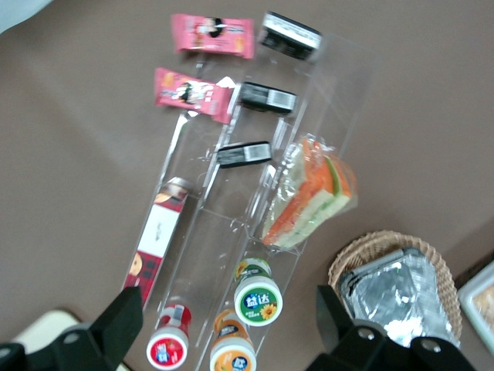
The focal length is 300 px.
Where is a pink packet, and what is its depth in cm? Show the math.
Pixel: (196, 32)
Opposite edges: (172, 33), (253, 39)
Span in the image = √((253 - 172)² + (39 - 33)²) = 81 px
Physical span ≈ 12.5 cm
Distance = focal length × physical span / span in the image = 300 × 12.5 / 81 = 46.3 cm
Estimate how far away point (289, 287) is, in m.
0.58
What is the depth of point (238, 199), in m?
0.55
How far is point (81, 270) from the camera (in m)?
0.55
